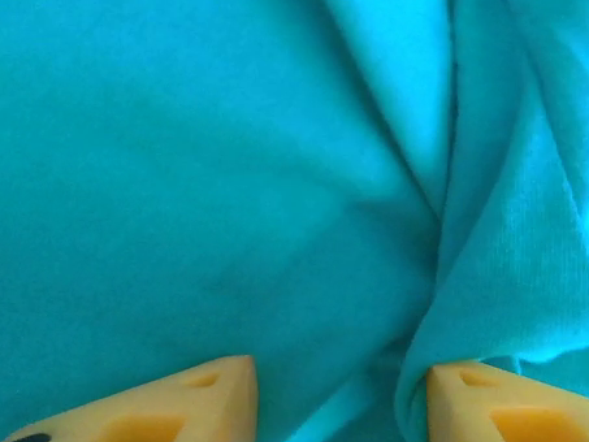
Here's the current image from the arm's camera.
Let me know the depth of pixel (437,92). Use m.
0.09 m
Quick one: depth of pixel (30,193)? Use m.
0.08 m
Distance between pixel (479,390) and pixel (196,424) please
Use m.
0.04 m
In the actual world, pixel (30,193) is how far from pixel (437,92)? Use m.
0.07 m
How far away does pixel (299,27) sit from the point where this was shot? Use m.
0.09 m
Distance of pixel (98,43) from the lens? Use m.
0.08 m
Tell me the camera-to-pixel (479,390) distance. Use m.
0.07 m
